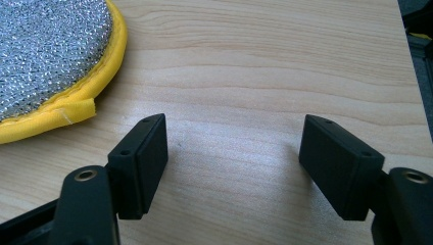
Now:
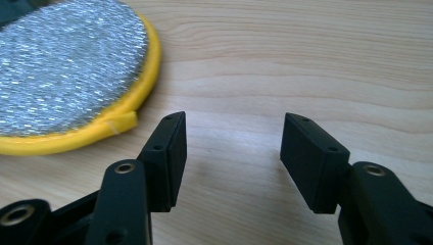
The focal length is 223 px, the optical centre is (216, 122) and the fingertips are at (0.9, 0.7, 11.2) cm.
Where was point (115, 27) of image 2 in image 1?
[73, 4]
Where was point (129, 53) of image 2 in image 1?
[89, 32]
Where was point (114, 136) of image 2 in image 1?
[67, 127]
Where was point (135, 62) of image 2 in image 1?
[95, 43]
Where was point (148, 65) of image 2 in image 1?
[111, 49]
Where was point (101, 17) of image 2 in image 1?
out of view
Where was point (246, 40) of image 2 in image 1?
[221, 31]
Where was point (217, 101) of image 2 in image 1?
[188, 92]
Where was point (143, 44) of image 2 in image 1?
[106, 24]
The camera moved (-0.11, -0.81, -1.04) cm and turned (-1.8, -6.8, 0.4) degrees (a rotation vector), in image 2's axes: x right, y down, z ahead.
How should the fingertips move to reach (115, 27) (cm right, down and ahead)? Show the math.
Match in image 1: (73, 4)
Lens distortion: small
Corrected for the turn = (73, 4) rotated by (1.8, 6.8, -0.4) degrees = (105, 4)
Disparity in y = 4 - 27 = -23 px
Pixels from centre = 4 - 122 = -118 px
Depth = (focal length * move down - pixels from centre * move ahead) / disparity = (223 * (-0.81) - (-118) * (-1.04)) / (-23) = (-180.63 - 122.72) / (-23) = -303.35 / (-23) = 13.2 cm
Right of the camera = (x - centre x) * depth / focal length = (115 - 216) * 13.2 / 223 = -6.0 cm
Down from the camera = (y - centre y) * depth / focal length = (27 - 122) * 13.2 / 223 = -5.6 cm
Offset = (right, down, depth) - fingertips = (-6.0, -5.6, 13.2) - (0.9, 0.7, 11.2) = (-6.9, -6.3, 2.0) cm
Between the fingers? no
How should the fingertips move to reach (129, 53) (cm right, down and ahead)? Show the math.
Match in image 1: (89, 32)
Lens distortion: small
Corrected for the turn = (89, 32) rotated by (1.8, 6.8, -0.4) degrees = (120, 30)
Disparity in y = 30 - 53 = -23 px
Pixels from centre = 30 - 122 = -92 px
Depth = (focal length * move down - pixels from centre * move ahead) / disparity = (223 * (-0.81) - (-92) * (-1.04)) / (-23) = (-180.63 - 95.68) / (-23) = -276.31 / (-23) = 12.0 cm
Right of the camera = (x - centre x) * depth / focal length = (129 - 216) * 12.0 / 223 = -4.7 cm
Down from the camera = (y - centre y) * depth / focal length = (53 - 122) * 12.0 / 223 = -3.7 cm
Offset = (right, down, depth) - fingertips = (-4.7, -3.7, 12.0) - (0.9, 0.7, 11.2) = (-5.6, -4.4, 0.8) cm
Between the fingers? no
